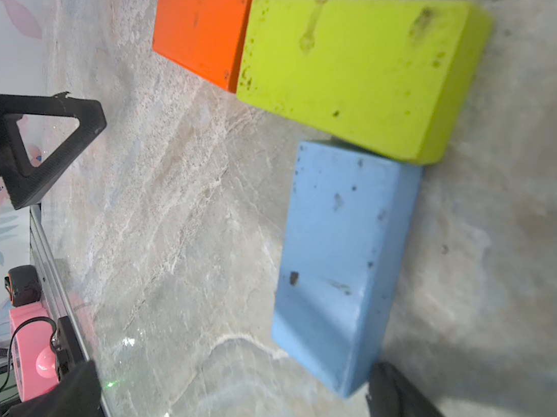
Question: how wide the blue block is?
Answer: Roughly 0.031 m.

Question: how big is the blue block lengthwise
Answer: Roughly 0.061 m.

